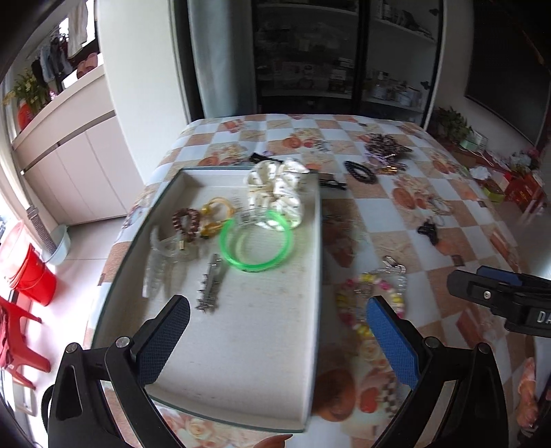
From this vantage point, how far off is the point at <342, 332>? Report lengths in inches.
approx. 7.1 inches
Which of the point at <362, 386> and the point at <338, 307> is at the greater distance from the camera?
the point at <338, 307>
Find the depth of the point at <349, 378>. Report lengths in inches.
approx. 6.0 inches
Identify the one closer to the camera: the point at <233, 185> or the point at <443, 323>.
the point at <443, 323>
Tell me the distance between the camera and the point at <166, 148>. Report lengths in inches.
approx. 24.1 inches
